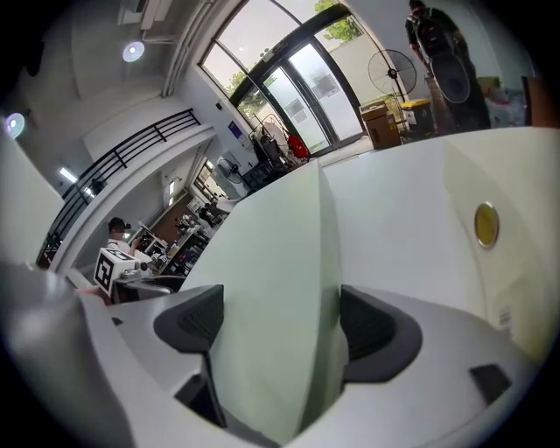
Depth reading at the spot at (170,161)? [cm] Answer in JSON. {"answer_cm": 260}
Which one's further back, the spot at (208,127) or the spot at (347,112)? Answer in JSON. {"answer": "spot at (208,127)"}
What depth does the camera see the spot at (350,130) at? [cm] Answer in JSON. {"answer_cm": 238}
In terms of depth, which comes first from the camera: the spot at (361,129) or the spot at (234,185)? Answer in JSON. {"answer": "spot at (361,129)"}
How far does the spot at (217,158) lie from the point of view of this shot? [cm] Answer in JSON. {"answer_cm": 427}
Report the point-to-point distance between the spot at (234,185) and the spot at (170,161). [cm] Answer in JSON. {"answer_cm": 210}
